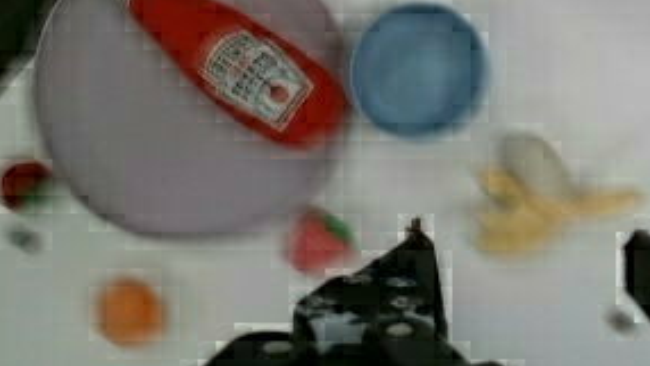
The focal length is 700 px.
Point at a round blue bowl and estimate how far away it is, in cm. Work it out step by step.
Pixel: (417, 69)
Endpoints: (348, 69), (485, 69)
Size in the image = 485 - 348 = 137 px
Physical size ≈ 10.7 cm
Depth = focal length · physical size / size in the image = 700 · 10.7 / 137 = 54.7 cm
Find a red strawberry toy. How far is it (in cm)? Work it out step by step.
Pixel: (319, 242)
Endpoints: (294, 267), (341, 221)
Size in the image = √((341 - 294)² + (267 - 221)²) = 66 px
Physical size ≈ 5.1 cm
Depth = focal length · physical size / size in the image = 700 · 5.1 / 66 = 54.1 cm
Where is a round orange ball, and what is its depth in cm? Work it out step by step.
Pixel: (128, 310)
Endpoints: (130, 278), (130, 346)
Size in the image = 346 - 278 = 68 px
Physical size ≈ 5.2 cm
Depth = focal length · physical size / size in the image = 700 · 5.2 / 68 = 53.5 cm
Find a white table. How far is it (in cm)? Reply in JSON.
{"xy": [644, 73], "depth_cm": 57.4}
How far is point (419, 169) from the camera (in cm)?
57.2
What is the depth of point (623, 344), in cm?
57.0
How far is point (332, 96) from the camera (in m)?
0.56
